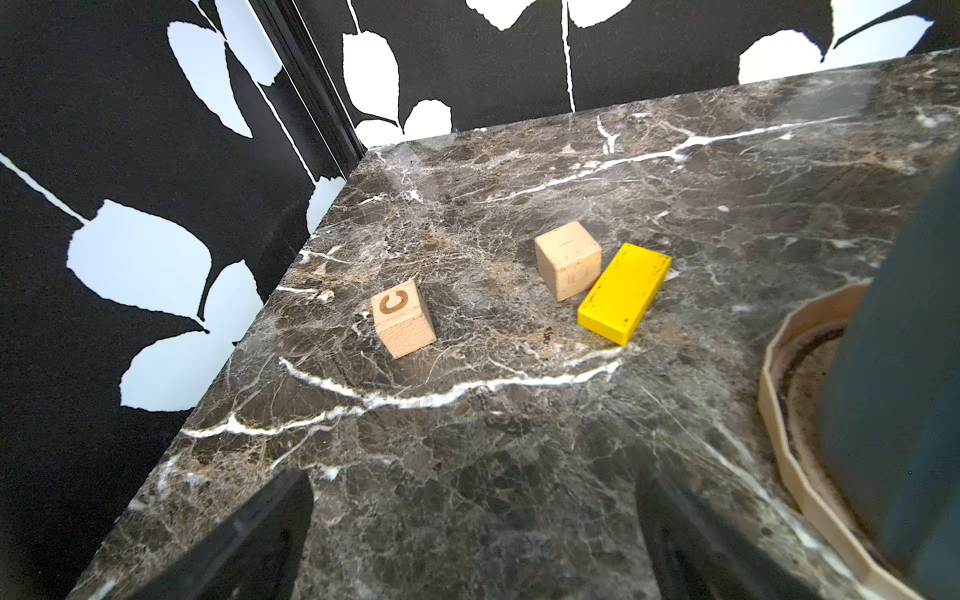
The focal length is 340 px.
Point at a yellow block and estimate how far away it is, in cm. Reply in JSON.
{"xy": [618, 301], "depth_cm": 18.5}
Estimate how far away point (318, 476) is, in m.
0.182
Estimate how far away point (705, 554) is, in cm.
7.1
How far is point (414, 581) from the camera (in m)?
0.142
